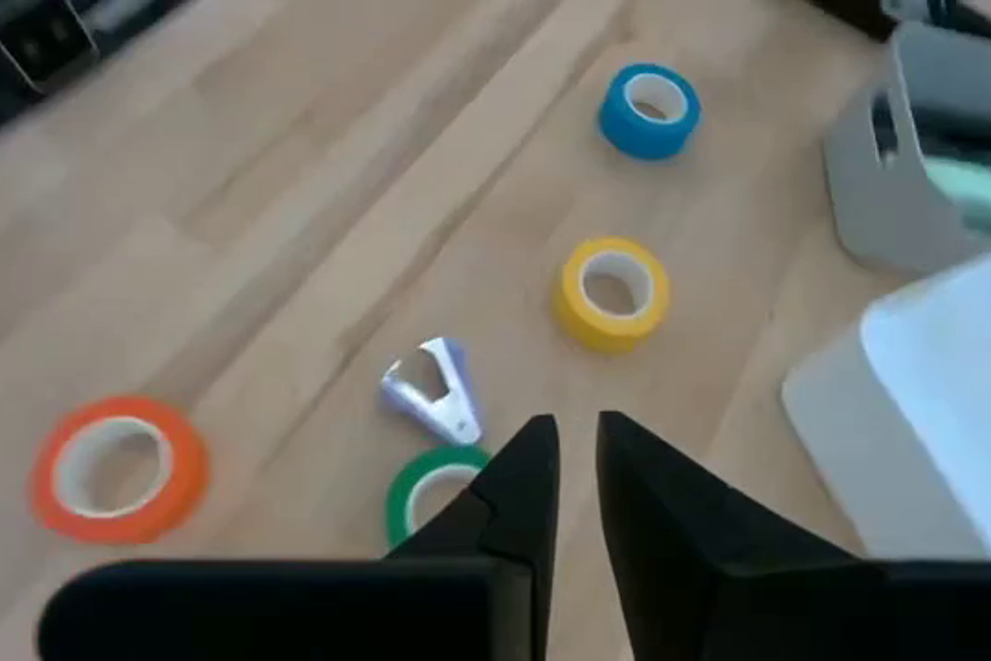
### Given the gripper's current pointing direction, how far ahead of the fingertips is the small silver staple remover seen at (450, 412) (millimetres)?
165

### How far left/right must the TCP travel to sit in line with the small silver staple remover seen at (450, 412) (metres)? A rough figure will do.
0.04 left

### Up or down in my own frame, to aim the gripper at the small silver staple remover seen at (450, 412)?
down

